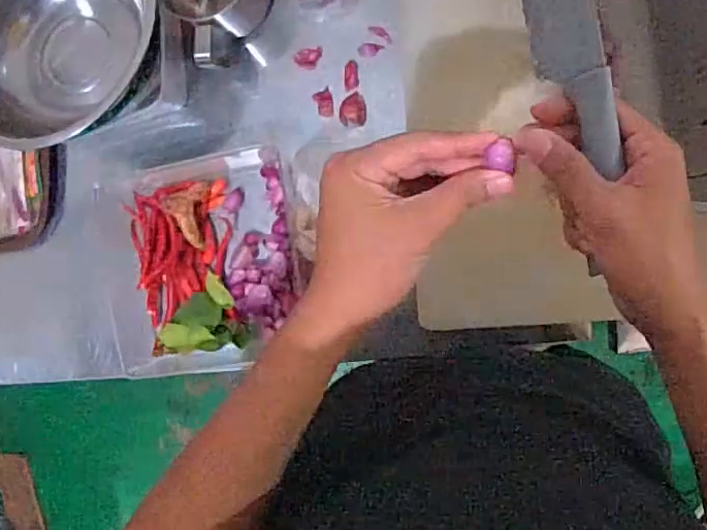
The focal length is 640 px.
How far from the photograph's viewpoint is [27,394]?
56.43 inches

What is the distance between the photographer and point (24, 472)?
1.491 m

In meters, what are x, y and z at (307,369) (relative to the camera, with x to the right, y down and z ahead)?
(-0.027, 0.060, 0.364)

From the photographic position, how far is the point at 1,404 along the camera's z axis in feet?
4.693

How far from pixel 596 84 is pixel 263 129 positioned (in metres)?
0.413

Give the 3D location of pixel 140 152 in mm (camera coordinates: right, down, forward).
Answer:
(-235, -126, 670)

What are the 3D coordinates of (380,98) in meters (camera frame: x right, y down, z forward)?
(0.027, -0.176, 0.656)

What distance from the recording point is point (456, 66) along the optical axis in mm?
665

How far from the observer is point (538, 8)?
1.070ft

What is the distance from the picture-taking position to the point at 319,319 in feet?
1.167

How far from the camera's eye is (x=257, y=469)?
14.74 inches

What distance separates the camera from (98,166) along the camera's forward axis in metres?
0.680

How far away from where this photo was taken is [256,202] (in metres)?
0.663
